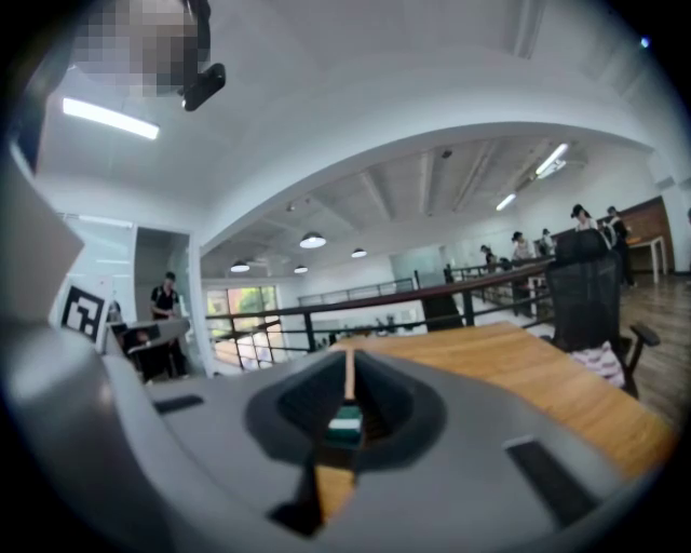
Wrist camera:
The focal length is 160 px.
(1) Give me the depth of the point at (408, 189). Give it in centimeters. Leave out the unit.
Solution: 449.3
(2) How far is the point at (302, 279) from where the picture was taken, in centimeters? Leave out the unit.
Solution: 770.6
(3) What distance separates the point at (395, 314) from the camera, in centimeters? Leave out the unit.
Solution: 616.5
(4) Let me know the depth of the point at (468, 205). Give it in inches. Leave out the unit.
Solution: 214.7
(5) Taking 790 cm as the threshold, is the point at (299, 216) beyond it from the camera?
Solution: no
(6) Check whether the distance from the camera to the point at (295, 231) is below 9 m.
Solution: yes
